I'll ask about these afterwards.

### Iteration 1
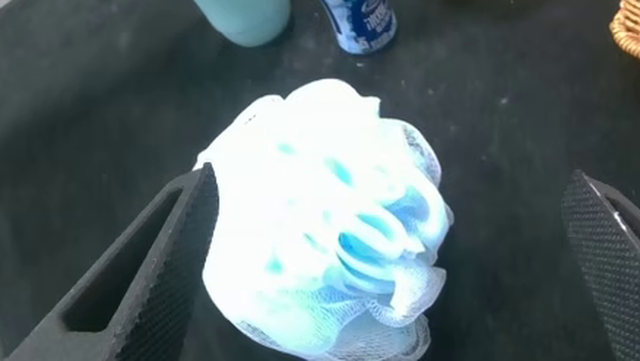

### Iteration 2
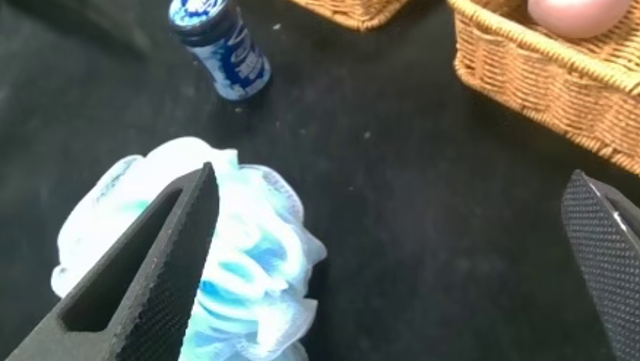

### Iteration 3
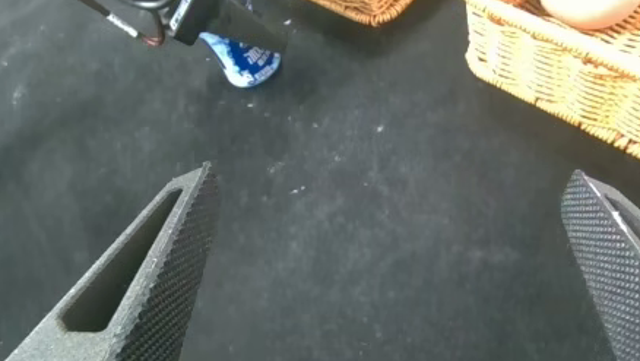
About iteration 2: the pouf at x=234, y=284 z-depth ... 21.8 centimeters.
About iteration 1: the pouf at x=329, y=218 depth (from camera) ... 20.0 centimeters.
